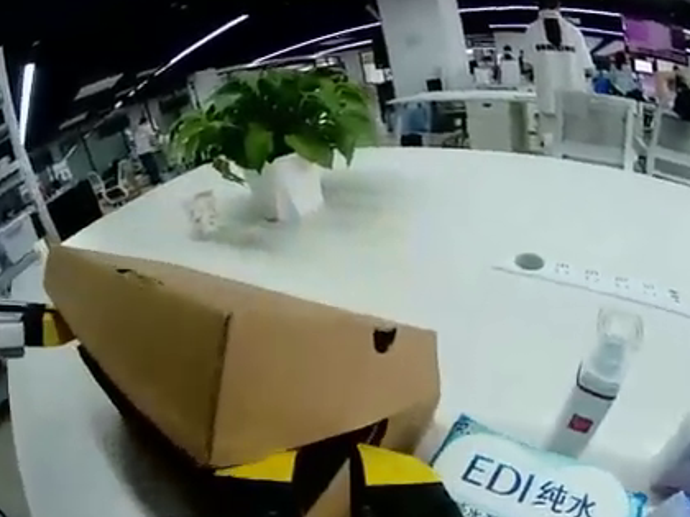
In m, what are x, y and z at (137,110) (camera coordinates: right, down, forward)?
(-3.750, -2.809, 5.127)

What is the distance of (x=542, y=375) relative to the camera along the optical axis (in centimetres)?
25.4

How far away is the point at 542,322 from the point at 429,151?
2.591 ft

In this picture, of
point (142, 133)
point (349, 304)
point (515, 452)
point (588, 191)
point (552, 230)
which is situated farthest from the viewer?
point (142, 133)

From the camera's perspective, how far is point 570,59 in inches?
66.67

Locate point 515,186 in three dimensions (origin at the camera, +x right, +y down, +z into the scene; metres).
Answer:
(0.351, -0.154, 0.647)

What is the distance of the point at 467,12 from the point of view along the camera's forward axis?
4.930m

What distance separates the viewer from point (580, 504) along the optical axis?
4.07 inches

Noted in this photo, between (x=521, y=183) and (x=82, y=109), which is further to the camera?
(x=82, y=109)

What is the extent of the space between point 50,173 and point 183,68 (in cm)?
312.5

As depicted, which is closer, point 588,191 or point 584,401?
point 584,401

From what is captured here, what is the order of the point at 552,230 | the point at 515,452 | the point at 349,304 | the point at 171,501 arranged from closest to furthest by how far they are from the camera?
1. the point at 515,452
2. the point at 171,501
3. the point at 349,304
4. the point at 552,230

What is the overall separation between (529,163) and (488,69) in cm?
481.7

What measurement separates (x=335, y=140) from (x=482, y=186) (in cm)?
31.0

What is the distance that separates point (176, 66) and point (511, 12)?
6210 millimetres

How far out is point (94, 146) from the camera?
15.646ft

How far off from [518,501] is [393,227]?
0.471 m

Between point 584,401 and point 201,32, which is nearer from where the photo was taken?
point 584,401

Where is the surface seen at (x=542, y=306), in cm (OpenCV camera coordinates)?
(21.5, 4.8, 32.9)

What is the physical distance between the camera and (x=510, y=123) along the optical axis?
261.9 centimetres

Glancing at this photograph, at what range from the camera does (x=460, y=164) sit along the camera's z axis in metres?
0.820

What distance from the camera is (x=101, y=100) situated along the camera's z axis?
4.633 m

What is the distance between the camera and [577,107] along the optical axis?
148.8cm
